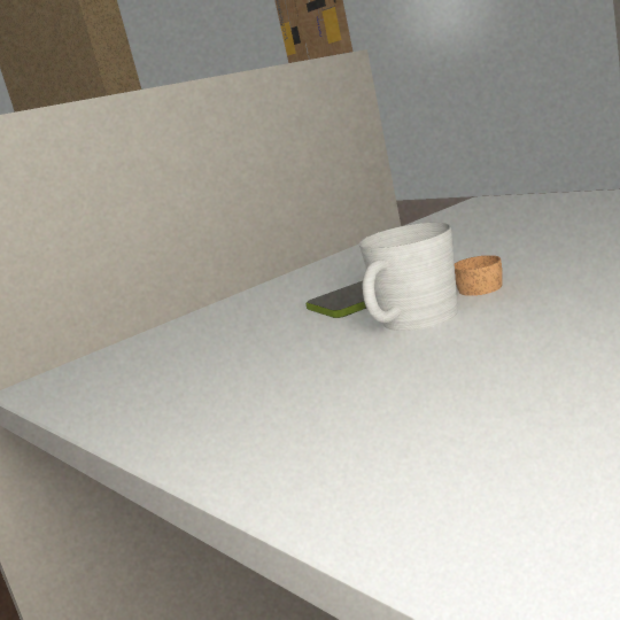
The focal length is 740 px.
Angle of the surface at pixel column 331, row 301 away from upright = 90°
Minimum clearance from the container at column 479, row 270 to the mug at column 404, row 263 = 21 millimeters
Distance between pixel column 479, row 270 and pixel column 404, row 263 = 103 millimeters
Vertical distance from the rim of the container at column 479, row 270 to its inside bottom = 24 millimeters
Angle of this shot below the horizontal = 16°
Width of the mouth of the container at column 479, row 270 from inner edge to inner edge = 44 millimeters
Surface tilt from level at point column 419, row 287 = 85°
